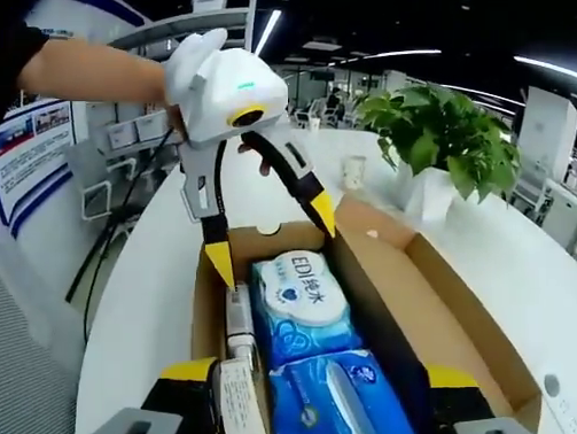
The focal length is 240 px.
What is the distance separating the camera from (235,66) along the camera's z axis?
0.433ft

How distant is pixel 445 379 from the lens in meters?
0.064

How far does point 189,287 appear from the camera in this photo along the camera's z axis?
1.028 ft

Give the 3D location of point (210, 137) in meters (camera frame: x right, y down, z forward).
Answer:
(-0.058, -0.060, 0.166)

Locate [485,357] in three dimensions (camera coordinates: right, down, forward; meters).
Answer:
(0.222, 0.153, 0.171)

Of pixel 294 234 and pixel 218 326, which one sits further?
pixel 294 234

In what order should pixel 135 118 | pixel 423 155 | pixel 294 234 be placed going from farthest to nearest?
pixel 135 118, pixel 423 155, pixel 294 234

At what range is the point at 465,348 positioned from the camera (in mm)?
187

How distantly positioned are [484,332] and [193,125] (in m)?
0.349

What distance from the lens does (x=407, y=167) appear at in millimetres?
478

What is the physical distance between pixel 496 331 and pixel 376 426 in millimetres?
189

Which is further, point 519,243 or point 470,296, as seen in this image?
point 519,243

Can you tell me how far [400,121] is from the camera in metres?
0.429

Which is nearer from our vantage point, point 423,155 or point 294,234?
point 294,234

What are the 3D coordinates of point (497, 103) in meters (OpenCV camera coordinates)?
(4.832, -3.053, 3.775)

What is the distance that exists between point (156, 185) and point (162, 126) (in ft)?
1.872

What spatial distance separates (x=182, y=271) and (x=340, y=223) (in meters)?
0.244

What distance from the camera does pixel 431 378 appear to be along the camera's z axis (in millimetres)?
68

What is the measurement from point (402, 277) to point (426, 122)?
0.308m

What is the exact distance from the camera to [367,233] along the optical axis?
0.324m

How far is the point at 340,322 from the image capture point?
0.197 meters

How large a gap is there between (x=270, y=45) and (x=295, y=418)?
20.998 feet

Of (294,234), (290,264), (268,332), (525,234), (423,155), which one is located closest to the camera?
(268,332)
